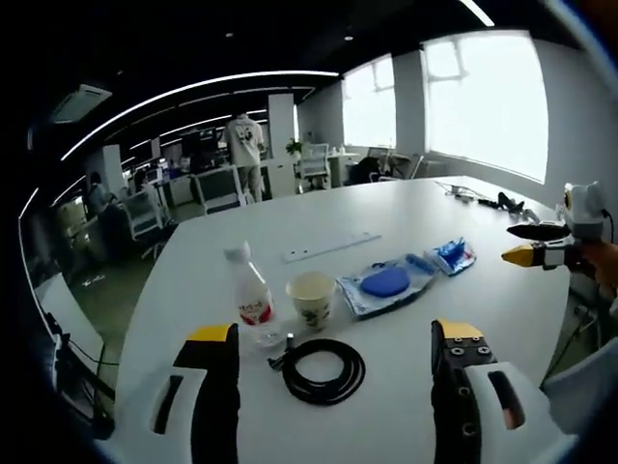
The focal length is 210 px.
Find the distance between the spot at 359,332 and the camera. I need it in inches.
About 12.2 in.
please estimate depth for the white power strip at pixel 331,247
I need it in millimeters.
About 559 mm.
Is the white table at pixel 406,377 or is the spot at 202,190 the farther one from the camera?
The spot at 202,190.
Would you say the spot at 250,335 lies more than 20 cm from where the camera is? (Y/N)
Y.
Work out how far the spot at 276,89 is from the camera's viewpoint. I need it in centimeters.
About 407.9 cm.
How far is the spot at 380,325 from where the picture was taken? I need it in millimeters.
About 317 mm.
